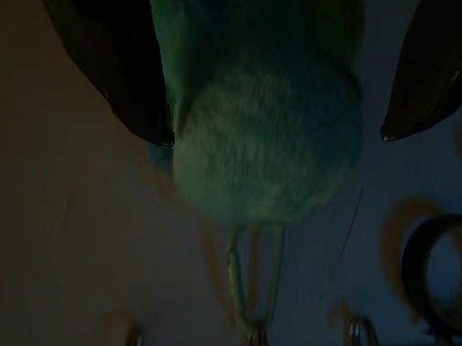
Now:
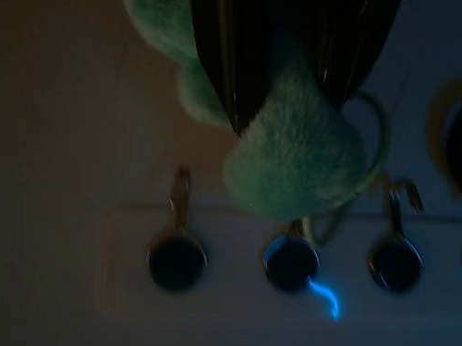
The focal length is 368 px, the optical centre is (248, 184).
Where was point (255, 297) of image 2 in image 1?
out of view
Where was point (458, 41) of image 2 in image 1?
[404, 157]
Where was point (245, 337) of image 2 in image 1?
out of view
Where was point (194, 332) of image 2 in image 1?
out of view
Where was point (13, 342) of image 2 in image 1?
out of view
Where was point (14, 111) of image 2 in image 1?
out of view
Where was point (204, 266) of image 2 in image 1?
out of view
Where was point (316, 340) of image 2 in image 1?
out of view
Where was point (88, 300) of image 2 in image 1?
out of view
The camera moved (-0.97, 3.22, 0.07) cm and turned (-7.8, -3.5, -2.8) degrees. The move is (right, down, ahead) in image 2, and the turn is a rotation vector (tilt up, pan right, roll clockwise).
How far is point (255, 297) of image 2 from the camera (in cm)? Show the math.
In image 1: out of view, so can't triangulate
Depth ≈ 15.9 cm
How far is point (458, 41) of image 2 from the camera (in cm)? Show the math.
In image 1: (404, 157)
Lens distortion: small
Without the rotation = (404, 157) rotated by (7.8, 3.5, 2.8) degrees = (437, 113)
Shift in y = 113 - 41 = 72 px
Pixels from centre = 113 - 184 = -71 px
Depth = (focal length · move down - pixels from centre · move ahead) / shift = (368 · 3.22 - (-71) · 0.07) / 72 = (1184.96 - (-4.97)) / 72 = 1189.93 / 72 = 16.5 cm
